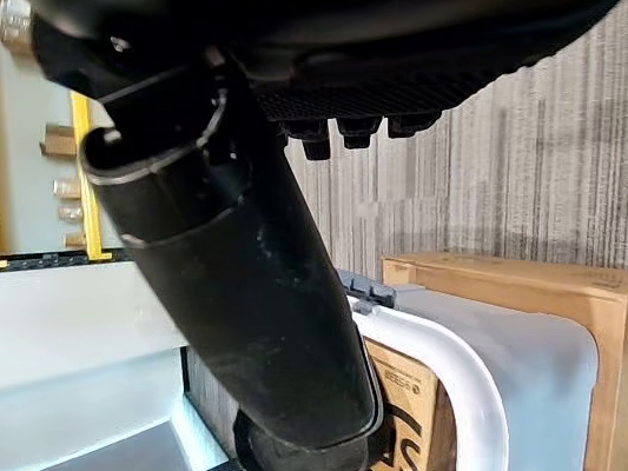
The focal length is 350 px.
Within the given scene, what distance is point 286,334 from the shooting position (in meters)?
0.073

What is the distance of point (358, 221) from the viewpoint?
1038 mm

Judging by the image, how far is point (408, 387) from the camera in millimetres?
323

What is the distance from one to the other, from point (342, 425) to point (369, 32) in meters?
0.089

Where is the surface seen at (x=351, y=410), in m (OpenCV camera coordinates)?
(0.010, 0.045, 0.092)

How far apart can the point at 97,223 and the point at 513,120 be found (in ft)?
5.997

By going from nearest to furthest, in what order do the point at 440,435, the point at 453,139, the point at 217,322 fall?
1. the point at 217,322
2. the point at 440,435
3. the point at 453,139

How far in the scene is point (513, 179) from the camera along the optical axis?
25.89 inches

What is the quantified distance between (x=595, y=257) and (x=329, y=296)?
25.46 inches

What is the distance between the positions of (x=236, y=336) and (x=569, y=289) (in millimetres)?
495

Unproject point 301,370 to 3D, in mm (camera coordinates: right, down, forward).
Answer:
(-3, 30, 78)

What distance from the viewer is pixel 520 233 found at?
0.651 meters

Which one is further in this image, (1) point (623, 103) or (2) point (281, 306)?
(1) point (623, 103)

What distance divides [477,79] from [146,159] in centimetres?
5.9

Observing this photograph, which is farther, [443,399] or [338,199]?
[338,199]

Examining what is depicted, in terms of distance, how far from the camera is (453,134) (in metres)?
0.762

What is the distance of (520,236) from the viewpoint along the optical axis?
2.135ft

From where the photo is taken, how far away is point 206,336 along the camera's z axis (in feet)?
0.230

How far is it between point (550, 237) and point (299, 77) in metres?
0.683

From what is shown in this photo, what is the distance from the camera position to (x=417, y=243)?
0.857 meters

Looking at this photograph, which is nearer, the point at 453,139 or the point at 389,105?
the point at 389,105

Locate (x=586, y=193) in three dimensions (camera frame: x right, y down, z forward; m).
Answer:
(0.433, -0.067, 0.559)

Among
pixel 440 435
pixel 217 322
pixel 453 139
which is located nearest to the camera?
pixel 217 322
